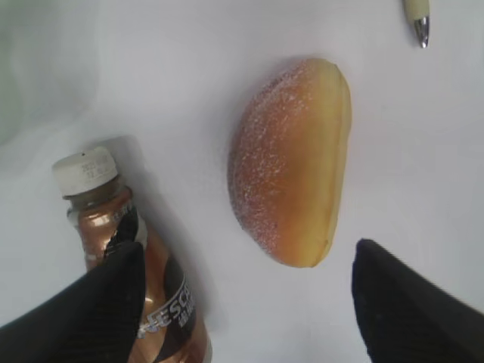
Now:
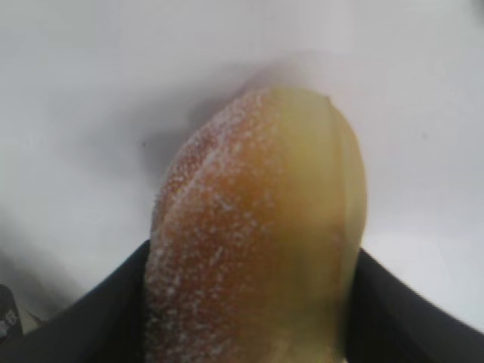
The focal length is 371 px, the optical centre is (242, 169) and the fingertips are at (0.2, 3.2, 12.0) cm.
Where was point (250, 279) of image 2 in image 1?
[298, 131]
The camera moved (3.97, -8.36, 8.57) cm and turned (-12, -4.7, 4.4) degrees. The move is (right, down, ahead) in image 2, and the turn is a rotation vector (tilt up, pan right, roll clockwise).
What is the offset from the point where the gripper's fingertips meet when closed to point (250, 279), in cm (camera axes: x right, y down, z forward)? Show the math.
In image 1: (298, 131)
Lens distortion: small
Without the rotation = (298, 131) rotated by (12, 4.7, -4.4) degrees = (327, 42)
Shift in y = 42 - 279 = -237 px
Pixels from centre = 42 - 169 = -127 px
Depth = (focal length · move down - pixels from centre · move ahead) / shift = (371 · (-8.36) - (-127) · 8.57) / (-237) = (-3101.56 - (-1088.39)) / (-237) = -2013.17 / (-237) = 8.5 cm
Right of the camera = (x - centre x) · depth / focal length = (250 - 242) · 8.5 / 371 = 0.2 cm
Down from the camera = (y - centre y) · depth / focal length = (279 - 169) · 8.5 / 371 = 2.5 cm
Offset = (right, down, depth) - fingertips = (0.2, 2.5, 8.5) - (0.2, 3.2, 12.0) = (0.0, -0.7, -3.5) cm
Would the fingertips close on that exact spot? no
